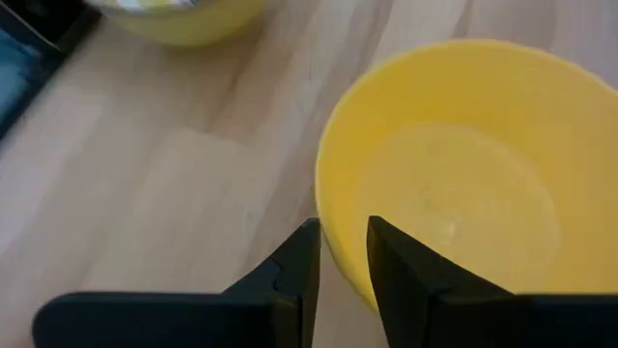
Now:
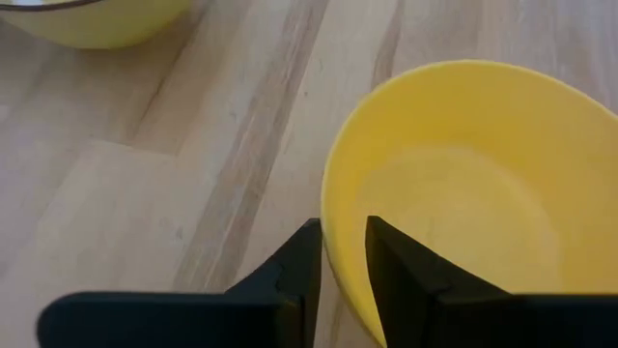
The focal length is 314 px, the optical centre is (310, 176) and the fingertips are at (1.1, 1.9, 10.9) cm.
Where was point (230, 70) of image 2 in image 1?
[299, 65]
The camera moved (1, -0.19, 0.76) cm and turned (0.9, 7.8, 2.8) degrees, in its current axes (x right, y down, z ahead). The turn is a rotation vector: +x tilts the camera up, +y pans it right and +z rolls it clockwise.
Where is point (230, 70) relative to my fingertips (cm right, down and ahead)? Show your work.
Match in image 1: (299, 65)
Lens distortion: small
Corrected for the turn = (299, 65) rotated by (-0.9, -7.8, -2.8) degrees = (251, 71)
Disparity in x = 251 - 230 = 21 px
Pixels from centre = 251 - 310 = -59 px
Depth = (focal length × move right - pixels from centre × move ahead) / disparity = (314 × 1 - (-59) × 0.76) / 21 = (314 - (-44.84)) / 21 = 358.84 / 21 = 17.1 cm
Right of the camera = (x - centre x) × depth / focal length = (230 - 310) × 17.1 / 314 = -4.4 cm
Down from the camera = (y - centre y) × depth / focal length = (70 - 176) × 17.1 / 314 = -5.8 cm
Offset = (right, down, depth) - fingertips = (-4.4, -5.8, 17.1) - (1.1, 1.9, 10.9) = (-5.5, -7.7, 6.2) cm
Between the fingers? no
